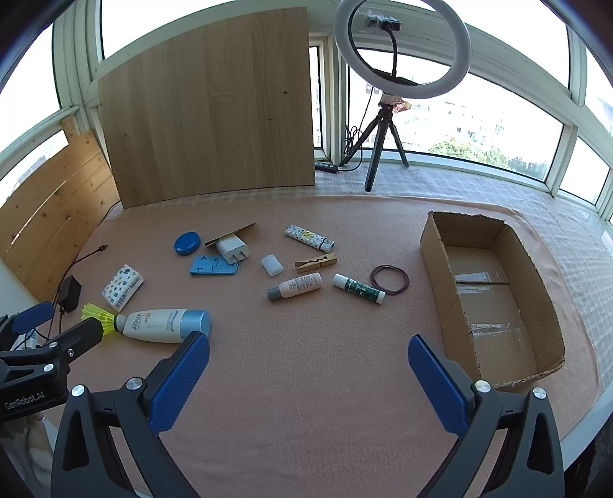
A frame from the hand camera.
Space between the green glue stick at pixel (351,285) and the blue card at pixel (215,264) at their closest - 14.1 cm
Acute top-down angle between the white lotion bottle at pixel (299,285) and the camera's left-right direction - 18°
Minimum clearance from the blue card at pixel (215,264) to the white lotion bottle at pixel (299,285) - 7.0 cm
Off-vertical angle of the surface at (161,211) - 90°
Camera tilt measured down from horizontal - 45°
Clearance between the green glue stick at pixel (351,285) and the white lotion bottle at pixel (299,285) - 1.8 cm
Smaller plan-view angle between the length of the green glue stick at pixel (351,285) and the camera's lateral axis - 31°
